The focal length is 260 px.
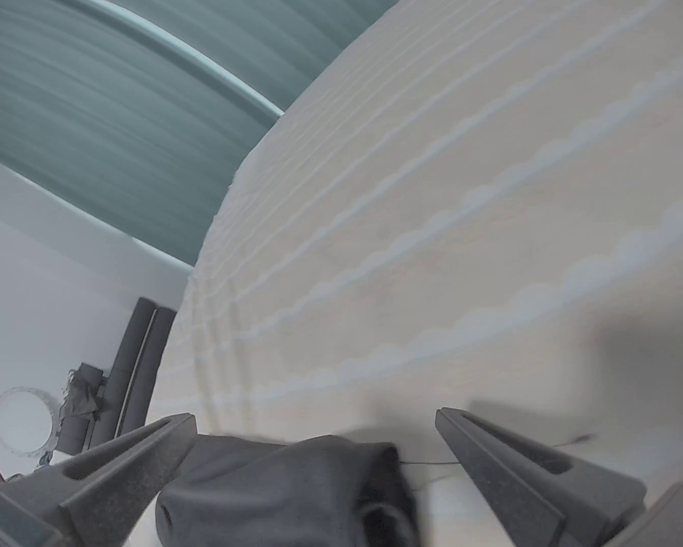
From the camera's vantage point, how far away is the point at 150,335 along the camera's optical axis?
5.281 ft

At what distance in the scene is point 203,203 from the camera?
168.7 centimetres

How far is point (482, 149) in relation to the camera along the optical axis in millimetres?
171

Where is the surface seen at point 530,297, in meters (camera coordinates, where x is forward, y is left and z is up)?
(0.111, -0.090, -0.010)

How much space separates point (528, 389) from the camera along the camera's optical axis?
0.309 ft

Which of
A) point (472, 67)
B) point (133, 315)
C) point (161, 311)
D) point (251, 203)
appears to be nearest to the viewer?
point (472, 67)

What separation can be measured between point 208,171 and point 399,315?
5.743 ft

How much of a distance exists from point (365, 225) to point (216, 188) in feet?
5.61

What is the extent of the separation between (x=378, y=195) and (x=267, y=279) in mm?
174

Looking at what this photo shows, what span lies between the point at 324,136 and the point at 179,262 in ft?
6.98

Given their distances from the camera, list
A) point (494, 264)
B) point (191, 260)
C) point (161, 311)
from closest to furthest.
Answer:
point (494, 264) → point (161, 311) → point (191, 260)

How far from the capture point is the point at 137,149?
1.28 meters

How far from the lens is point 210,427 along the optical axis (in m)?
0.25

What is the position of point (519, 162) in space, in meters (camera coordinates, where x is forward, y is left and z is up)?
(0.145, -0.114, 0.070)

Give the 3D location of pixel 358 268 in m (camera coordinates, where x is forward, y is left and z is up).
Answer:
(0.209, -0.014, 0.004)

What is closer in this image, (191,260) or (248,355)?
(248,355)

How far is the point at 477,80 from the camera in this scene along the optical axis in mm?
207

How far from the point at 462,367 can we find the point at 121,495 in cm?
14.0

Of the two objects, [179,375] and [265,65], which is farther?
[265,65]

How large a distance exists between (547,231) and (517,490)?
4.70 inches

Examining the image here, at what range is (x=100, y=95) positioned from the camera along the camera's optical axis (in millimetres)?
968

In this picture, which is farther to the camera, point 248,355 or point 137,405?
point 137,405

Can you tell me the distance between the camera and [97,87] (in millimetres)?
928
